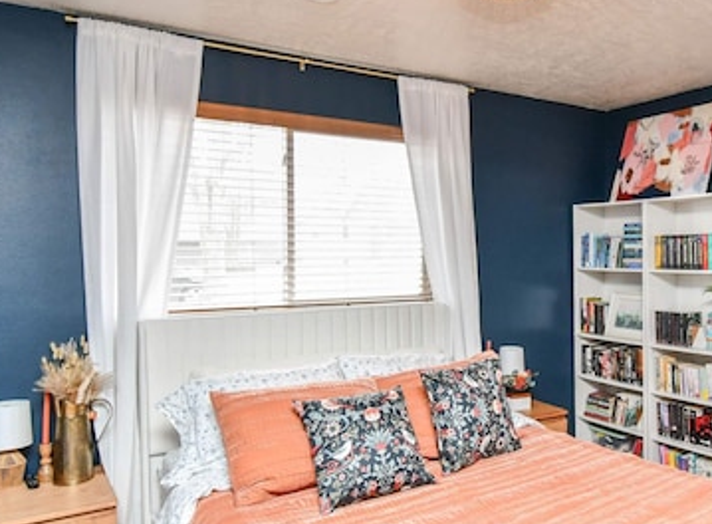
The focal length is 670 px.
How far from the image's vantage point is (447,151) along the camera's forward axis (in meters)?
3.94

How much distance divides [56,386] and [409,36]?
2189mm

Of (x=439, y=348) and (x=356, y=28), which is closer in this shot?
(x=356, y=28)

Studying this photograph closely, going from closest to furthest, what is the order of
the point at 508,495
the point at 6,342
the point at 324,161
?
1. the point at 508,495
2. the point at 6,342
3. the point at 324,161

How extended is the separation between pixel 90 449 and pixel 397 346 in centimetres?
156

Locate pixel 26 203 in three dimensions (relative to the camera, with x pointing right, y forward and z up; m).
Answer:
(-1.40, 3.07, 0.25)

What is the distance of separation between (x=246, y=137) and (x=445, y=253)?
1284 millimetres

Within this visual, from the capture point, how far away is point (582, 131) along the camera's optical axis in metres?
4.64

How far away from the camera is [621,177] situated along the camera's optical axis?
4445mm

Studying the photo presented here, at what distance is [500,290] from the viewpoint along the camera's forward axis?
14.0 feet

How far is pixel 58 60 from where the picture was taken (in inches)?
123

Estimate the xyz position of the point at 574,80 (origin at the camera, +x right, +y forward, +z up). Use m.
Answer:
(1.32, 3.92, 1.10)

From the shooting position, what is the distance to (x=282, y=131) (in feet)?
11.9

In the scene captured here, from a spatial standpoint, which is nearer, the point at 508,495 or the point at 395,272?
the point at 508,495

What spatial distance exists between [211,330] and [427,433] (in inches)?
45.9

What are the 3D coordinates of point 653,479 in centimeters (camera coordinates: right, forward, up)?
(111, 238, -81)

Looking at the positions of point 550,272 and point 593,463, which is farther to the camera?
point 550,272

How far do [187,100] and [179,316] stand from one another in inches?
40.5

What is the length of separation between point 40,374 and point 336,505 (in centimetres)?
155

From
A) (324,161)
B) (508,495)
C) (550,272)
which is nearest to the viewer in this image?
(508,495)

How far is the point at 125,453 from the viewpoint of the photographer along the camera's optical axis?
10.4 feet

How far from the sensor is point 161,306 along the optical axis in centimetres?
327

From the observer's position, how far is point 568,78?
153 inches
